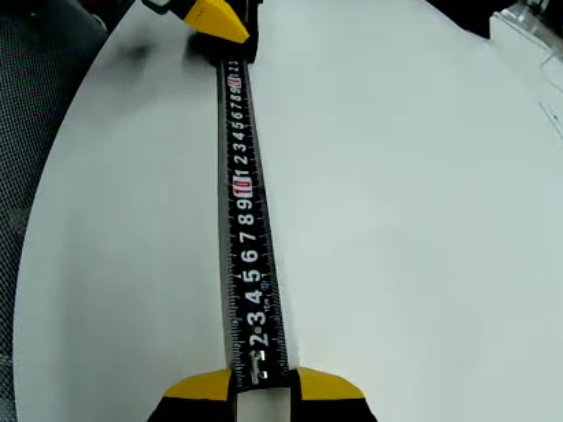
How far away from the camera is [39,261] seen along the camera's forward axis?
138 millimetres

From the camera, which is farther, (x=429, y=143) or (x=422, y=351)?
(x=429, y=143)

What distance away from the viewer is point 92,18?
275 mm

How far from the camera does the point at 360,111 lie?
198mm

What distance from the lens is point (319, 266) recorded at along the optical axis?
0.474ft

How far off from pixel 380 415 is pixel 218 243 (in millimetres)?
123

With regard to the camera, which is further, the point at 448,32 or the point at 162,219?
the point at 448,32

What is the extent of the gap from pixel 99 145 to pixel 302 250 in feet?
0.543

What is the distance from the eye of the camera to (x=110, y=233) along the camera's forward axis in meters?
0.150

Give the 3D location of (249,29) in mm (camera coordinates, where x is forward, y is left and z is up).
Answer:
(212, 24, 156)

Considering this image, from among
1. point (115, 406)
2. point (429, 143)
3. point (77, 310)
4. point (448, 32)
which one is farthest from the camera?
point (448, 32)

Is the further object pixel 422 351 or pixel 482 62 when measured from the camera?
pixel 482 62

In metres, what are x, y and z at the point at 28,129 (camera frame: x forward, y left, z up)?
(0.184, 0.231, 0.080)

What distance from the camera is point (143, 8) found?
32.3cm

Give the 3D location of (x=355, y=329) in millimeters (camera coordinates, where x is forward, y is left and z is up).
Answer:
(130, -37, -57)

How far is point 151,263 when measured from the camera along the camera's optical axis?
0.142m

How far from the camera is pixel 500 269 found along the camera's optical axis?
0.144m

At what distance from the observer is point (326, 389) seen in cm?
8.6

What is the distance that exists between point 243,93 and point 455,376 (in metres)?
0.226

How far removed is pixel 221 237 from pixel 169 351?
0.064 m

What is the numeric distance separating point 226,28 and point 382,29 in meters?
0.200

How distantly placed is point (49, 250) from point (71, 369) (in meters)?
0.078

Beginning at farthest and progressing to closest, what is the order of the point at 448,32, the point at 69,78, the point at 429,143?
the point at 448,32 → the point at 69,78 → the point at 429,143
